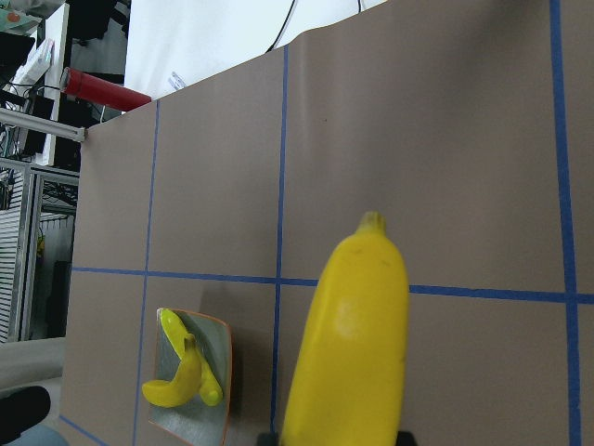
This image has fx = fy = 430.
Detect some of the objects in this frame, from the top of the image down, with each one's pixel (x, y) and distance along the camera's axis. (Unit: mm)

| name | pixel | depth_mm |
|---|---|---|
| red cylinder | [76, 83] | 1072 |
| gray tray | [195, 423] | 698 |

